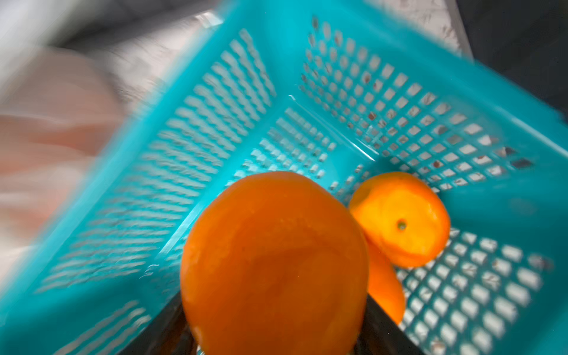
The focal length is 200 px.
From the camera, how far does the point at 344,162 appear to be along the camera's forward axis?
8.51 inches

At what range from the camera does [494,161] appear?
0.432 feet

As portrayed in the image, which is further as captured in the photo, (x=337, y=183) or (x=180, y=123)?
(x=337, y=183)

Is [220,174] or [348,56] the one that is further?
[220,174]

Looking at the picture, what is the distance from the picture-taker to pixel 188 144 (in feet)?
0.575

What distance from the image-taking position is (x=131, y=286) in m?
0.222

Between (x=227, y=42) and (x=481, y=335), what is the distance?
241 millimetres

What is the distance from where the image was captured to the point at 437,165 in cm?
17.0

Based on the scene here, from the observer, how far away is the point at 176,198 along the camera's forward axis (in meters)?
0.205

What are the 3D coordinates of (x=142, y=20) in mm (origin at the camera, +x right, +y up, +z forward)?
(-194, 210, 290)

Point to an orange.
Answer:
[273,261]

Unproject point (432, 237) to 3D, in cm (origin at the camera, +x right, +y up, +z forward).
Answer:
(11.6, -4.3, 14.6)

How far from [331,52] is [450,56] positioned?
75 millimetres

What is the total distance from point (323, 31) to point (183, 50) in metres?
0.210

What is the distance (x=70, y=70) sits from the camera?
213 mm

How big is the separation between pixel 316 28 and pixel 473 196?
0.565 ft

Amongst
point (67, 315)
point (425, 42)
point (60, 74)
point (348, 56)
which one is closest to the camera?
point (425, 42)

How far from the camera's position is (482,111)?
0.116 m
